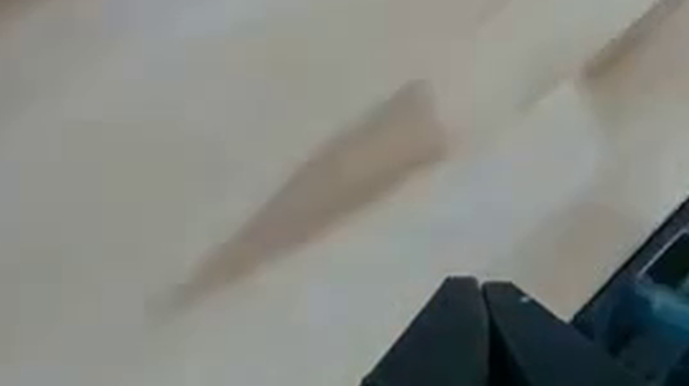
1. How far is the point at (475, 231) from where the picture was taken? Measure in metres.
Its depth is about 0.308 meters.
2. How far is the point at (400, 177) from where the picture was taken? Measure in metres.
Its depth is about 0.283 meters.
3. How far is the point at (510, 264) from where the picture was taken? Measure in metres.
Its depth is about 0.323 meters.
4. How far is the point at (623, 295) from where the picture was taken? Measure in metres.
Its depth is about 0.348 meters.
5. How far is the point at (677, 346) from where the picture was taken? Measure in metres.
Its depth is about 0.326 meters.
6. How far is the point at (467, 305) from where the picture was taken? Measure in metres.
Its depth is about 0.093 meters.
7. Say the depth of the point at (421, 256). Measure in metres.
0.296 meters or so.
